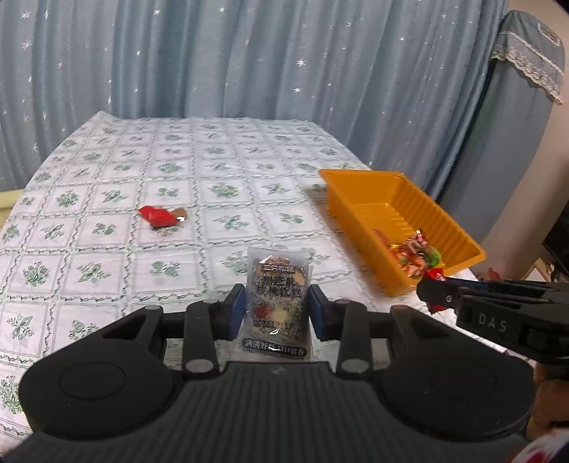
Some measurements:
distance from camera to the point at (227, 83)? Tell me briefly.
Estimated at 76.7 cm.
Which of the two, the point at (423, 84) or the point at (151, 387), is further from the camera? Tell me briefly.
The point at (423, 84) is the farther one.
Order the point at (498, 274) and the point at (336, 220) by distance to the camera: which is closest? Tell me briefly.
The point at (336, 220) is nearer.
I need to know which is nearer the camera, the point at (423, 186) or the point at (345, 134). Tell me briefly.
The closer one is the point at (345, 134).
